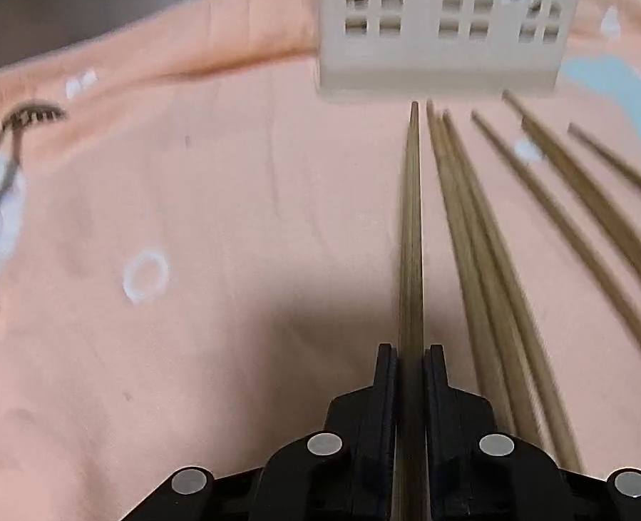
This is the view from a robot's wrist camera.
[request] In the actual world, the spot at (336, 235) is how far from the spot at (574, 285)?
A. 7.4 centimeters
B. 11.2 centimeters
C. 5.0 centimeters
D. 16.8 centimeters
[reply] B
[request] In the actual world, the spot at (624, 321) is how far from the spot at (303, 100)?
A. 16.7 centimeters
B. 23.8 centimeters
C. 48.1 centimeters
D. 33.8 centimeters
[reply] B
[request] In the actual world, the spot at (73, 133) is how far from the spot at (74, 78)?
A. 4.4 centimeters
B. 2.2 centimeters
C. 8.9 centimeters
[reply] C
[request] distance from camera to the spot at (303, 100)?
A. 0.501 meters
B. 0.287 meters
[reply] B
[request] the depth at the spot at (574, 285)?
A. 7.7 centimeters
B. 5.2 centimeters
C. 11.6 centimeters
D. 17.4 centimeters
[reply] D
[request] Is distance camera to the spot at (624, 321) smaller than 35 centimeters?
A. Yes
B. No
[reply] A
